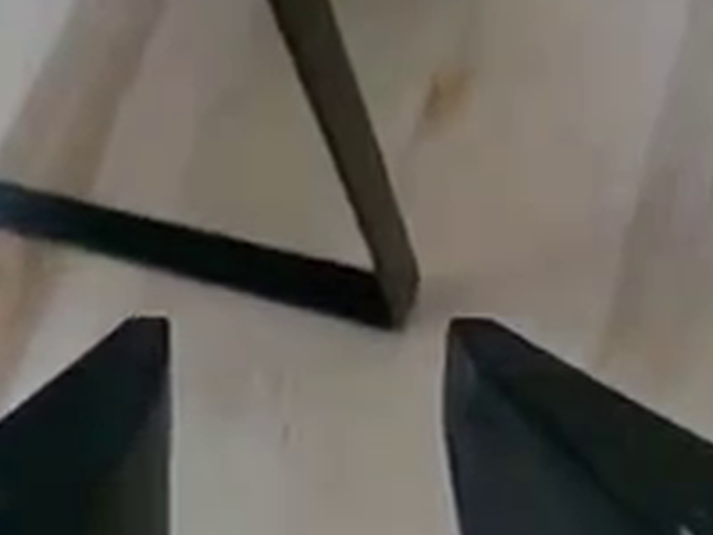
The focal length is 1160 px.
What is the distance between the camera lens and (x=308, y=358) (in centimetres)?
22.4

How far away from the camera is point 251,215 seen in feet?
0.788

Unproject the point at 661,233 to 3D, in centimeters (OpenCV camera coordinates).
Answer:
(5.5, -0.7, 22.3)

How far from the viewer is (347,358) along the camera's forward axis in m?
0.223

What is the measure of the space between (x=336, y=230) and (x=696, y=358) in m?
0.071

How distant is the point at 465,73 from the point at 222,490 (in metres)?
0.099

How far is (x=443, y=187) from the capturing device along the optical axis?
0.235m

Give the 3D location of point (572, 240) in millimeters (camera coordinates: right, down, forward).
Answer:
(40, -6, 225)

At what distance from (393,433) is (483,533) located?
0.386ft

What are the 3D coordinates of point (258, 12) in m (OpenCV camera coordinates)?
(-0.023, -0.059, 0.263)

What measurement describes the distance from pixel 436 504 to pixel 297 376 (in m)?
0.035

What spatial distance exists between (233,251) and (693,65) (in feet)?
0.324

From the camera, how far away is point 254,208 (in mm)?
241

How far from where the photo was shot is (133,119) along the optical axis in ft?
0.840

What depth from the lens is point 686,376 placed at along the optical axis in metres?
0.211

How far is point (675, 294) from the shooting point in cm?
21.8

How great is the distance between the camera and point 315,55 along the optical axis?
15.0cm
